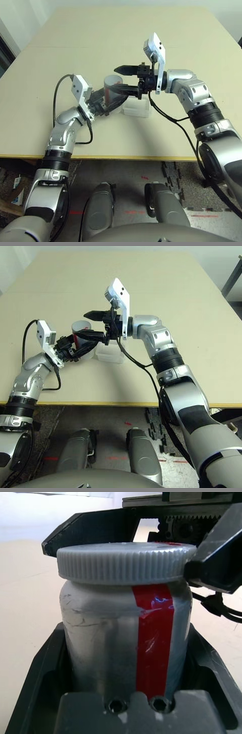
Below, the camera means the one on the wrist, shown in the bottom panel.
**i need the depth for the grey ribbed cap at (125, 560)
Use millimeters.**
62mm

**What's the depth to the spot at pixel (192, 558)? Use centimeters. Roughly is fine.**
7cm

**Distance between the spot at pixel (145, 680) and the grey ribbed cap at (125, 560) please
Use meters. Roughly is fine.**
0.05m

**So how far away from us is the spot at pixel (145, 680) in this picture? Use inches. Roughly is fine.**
3in

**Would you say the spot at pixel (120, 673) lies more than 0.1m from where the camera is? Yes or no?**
No

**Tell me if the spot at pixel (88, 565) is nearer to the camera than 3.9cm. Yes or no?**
No

